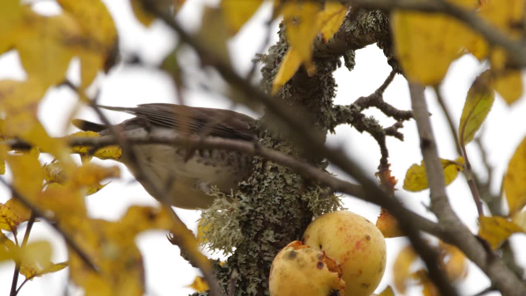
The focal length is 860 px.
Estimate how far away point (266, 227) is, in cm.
56.1
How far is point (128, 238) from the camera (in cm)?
38.2
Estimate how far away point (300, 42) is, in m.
0.354
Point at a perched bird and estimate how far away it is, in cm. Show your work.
Position in the image: (177, 158)
Endpoints: (73, 121), (251, 169)
Size in the image = √((251 − 73)² + (169 − 121)²) = 184 px
True size ≈ 16.0 cm
Depth = focal length × true size ÷ size in the image = 860 × 16.0 ÷ 184 = 74.8 cm
